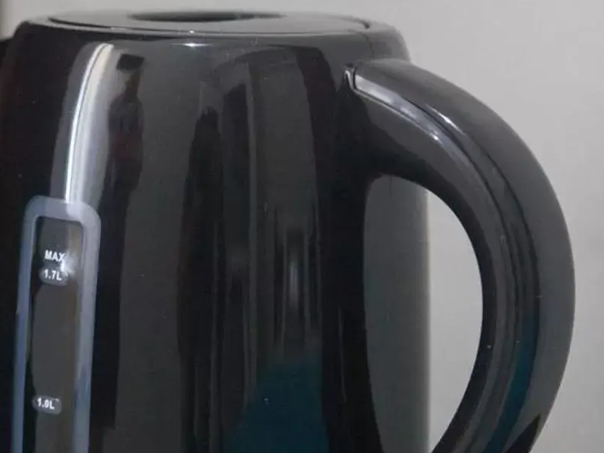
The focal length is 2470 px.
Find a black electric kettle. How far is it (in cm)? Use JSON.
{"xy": [236, 377], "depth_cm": 76.8}
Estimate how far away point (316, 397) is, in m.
0.776
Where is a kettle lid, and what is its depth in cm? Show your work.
Pixel: (209, 21)
Endpoints: (30, 21), (370, 24)
Size in pixels = √((370 - 30)² + (24 - 21)²) = 340 px
Actual size ≈ 11.2 cm
Depth = focal length × actual size / size in pixels = 2470 × 11.2 / 340 = 81.4 cm
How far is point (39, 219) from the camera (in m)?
0.787
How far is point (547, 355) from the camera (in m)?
0.738
